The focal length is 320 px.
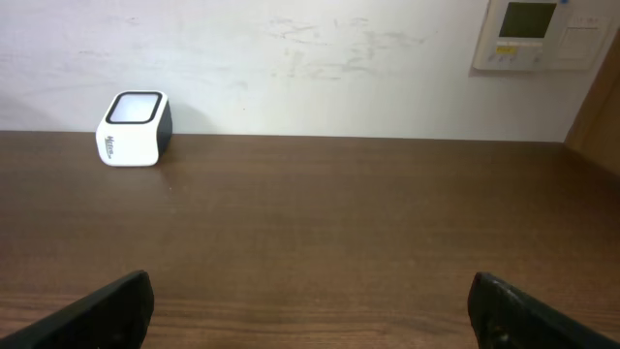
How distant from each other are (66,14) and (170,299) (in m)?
0.513

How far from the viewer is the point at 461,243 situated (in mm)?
363

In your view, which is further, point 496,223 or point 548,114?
point 548,114

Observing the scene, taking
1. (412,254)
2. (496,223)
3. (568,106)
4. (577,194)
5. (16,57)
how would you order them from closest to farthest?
(412,254) → (496,223) → (577,194) → (16,57) → (568,106)

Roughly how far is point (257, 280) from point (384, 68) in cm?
42.4

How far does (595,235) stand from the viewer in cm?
38.3

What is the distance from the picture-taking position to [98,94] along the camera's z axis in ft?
1.889

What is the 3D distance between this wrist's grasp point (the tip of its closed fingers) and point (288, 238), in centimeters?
26.9

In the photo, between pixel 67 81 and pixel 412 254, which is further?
pixel 67 81

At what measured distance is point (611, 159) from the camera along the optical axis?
1.769ft

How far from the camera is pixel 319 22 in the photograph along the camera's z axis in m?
0.517

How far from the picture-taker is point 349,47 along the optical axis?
53.7 cm

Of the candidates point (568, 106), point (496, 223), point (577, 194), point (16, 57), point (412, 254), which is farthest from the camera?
point (568, 106)

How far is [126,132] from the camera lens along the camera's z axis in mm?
470

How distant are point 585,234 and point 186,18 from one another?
0.648 metres

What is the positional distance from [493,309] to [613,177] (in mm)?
625

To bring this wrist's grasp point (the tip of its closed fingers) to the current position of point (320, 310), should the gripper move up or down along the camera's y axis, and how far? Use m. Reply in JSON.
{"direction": "down", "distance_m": 0.088}

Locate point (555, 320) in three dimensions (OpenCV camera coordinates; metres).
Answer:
(0.052, 0.031, 0.065)

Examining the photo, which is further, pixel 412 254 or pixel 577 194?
pixel 577 194

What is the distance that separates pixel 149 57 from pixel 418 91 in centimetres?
48.4

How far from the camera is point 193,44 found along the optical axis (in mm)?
533

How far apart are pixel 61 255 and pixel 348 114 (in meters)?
0.475

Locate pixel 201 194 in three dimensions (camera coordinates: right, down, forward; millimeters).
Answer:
(-147, 29, 434)

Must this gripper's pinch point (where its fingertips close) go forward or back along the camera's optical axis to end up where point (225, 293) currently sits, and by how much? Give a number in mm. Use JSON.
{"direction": "forward", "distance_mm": 198}

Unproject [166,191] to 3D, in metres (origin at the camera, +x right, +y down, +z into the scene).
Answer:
(-0.196, 0.025, 0.436)

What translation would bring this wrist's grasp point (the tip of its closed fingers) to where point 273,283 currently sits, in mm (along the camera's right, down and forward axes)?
(-32, 72, 209)

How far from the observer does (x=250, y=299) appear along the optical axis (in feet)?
0.947
